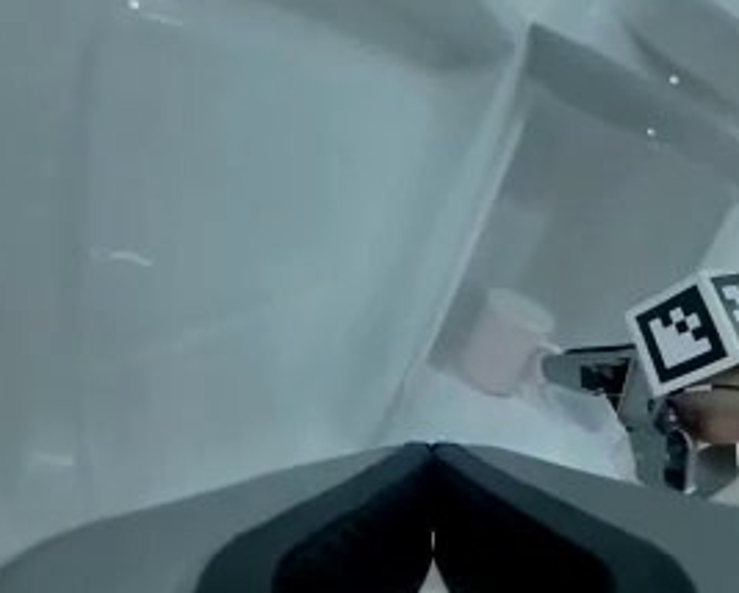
[request] What's the distance to the cup at 507,344 from the camera position? Give it in cm.
[reply] The camera is separated from the cup at 507,344 by 42 cm.
[request] Is the surface at 427,422 nearer the camera than the surface at 723,120, or is it the reverse?
[reply] Of the surface at 427,422 and the surface at 723,120, the lower depth value goes to the surface at 723,120.
[request] Quick one: depth of the surface at 541,497? Give it in cm.
[reply] Seen from the camera, the surface at 541,497 lies at a depth of 8 cm.
